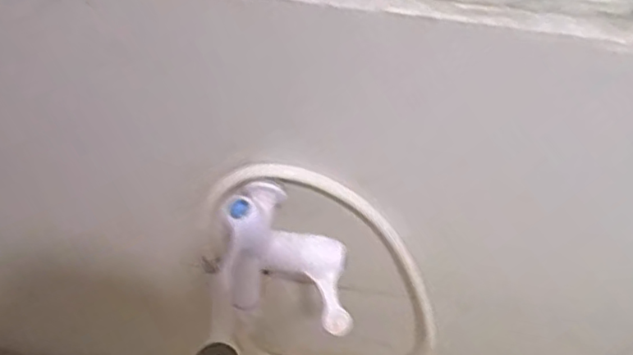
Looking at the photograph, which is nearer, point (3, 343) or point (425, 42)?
point (425, 42)

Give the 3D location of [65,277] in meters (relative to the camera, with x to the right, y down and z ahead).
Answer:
(-0.397, 0.158, 0.961)

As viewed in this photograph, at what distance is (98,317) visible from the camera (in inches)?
41.77

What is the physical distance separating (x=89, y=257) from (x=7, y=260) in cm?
16.8

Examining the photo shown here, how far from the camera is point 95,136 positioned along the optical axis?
0.639 meters

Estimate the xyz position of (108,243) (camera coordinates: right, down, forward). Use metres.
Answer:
(-0.282, 0.089, 0.826)

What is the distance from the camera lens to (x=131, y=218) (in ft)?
2.534

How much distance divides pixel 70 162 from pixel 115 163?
5.4 centimetres

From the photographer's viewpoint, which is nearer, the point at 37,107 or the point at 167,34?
the point at 167,34

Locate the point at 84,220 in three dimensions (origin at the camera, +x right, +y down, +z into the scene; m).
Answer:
(-0.304, 0.056, 0.798)

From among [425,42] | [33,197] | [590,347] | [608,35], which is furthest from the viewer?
[590,347]

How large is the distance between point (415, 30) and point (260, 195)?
8.39 inches

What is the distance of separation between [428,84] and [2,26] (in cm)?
39.5

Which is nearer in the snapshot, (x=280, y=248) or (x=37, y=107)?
(x=280, y=248)

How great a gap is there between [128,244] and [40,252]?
0.641 feet

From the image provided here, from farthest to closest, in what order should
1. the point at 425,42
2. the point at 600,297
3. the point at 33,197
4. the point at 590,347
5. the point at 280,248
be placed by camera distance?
the point at 590,347
the point at 600,297
the point at 33,197
the point at 425,42
the point at 280,248

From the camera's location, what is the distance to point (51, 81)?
0.556 meters

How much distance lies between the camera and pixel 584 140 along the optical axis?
687 millimetres

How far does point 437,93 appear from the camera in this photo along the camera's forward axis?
2.109 feet

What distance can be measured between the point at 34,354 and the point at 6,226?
59.1cm

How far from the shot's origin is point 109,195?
740 millimetres

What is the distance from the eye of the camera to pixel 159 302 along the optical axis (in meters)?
0.913

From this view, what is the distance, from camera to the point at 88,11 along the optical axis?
0.450m
